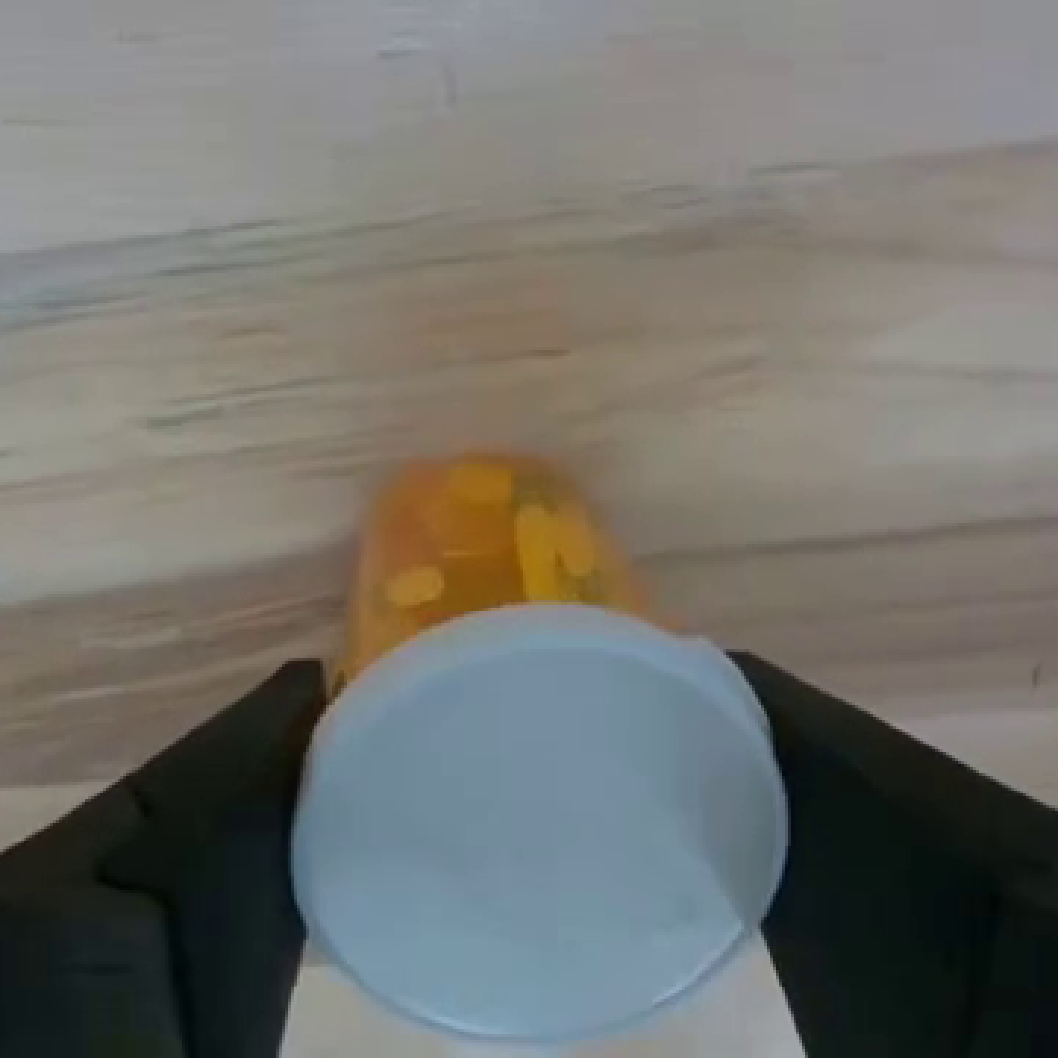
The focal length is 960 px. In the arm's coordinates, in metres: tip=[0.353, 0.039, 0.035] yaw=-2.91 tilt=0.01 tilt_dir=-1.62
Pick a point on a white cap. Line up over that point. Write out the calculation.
White cap: at (539, 824)
Spot straight below the gripper: (514, 704)
Error right in the image ≈ -0.001 m
Error up in the image ≈ 0.005 m (as if seen from straight overhead; perspective puts the point's pixel below the landing spot)
Image right, in the arm's axes = (cos(yaw), sin(yaw)) = (cos(-2.91), sin(-2.91)) = (-0.973, -0.230)
Image up, in the arm's axes = (-sin(yaw), cos(yaw)) = (0.230, -0.973)
Move = error right × image right + error up × image up = -0.001 × (-0.973, -0.230) + 0.005 × (0.230, -0.973) = (0.002, -0.005) m
New position = tip + move = (0.353, 0.039) + (0.002, -0.005) = (0.355, 0.034) m
Distance to move = √(0.002² + (-0.005)²) = 0.005 m
Lined up before the move (within 0.02 m)? 0.005 < 0.02, so yes
